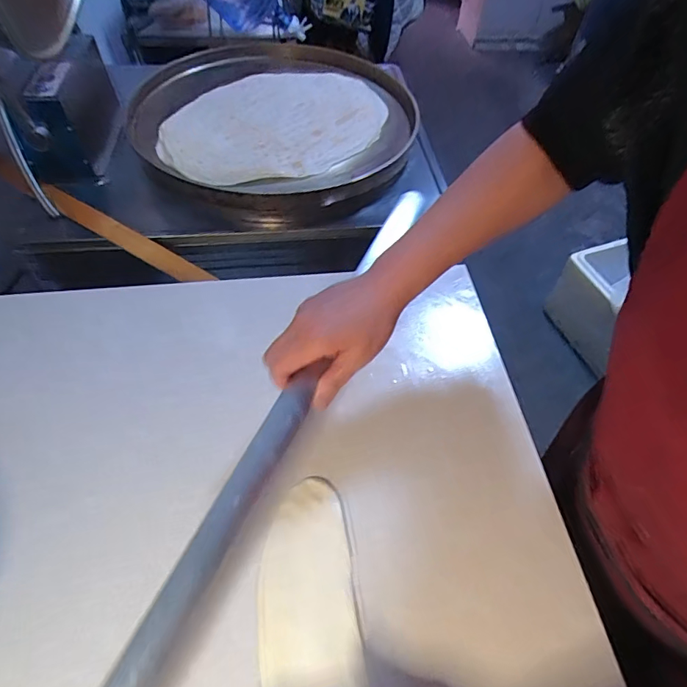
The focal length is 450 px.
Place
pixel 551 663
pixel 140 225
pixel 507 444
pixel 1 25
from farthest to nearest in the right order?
1. pixel 140 225
2. pixel 1 25
3. pixel 507 444
4. pixel 551 663

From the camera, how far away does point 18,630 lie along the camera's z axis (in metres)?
0.380

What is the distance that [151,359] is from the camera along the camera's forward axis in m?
0.542

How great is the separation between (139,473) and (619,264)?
1576mm

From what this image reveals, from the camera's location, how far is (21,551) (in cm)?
41.6

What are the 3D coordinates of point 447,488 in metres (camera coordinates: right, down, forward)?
(0.105, 0.145, 0.447)

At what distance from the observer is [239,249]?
0.832m

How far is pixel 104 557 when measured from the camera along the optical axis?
409 mm

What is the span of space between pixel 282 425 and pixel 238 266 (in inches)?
21.43

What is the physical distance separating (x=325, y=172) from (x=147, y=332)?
48.9 centimetres

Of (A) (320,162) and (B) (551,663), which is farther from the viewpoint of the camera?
(A) (320,162)

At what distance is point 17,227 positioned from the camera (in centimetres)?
77.5

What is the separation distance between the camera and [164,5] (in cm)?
160.4

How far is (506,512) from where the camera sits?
0.430m

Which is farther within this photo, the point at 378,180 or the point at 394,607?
the point at 378,180

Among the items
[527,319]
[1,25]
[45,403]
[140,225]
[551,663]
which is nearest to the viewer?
[551,663]

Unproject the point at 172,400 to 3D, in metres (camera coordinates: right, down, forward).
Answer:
(-0.190, 0.063, 0.512)

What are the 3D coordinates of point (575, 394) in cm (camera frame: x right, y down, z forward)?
(79.7, 17.4, 151.5)

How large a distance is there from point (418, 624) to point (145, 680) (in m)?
0.210

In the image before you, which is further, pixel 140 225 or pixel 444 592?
pixel 140 225

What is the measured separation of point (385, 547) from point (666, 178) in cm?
37.1

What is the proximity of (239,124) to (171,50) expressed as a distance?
118.9cm

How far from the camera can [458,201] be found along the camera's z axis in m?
0.412
